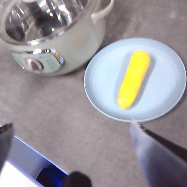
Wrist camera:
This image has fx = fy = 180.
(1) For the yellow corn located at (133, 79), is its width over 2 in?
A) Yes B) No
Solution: B
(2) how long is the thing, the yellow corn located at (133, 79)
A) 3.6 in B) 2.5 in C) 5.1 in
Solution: C
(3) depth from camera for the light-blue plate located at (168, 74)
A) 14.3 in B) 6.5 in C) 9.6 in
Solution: A
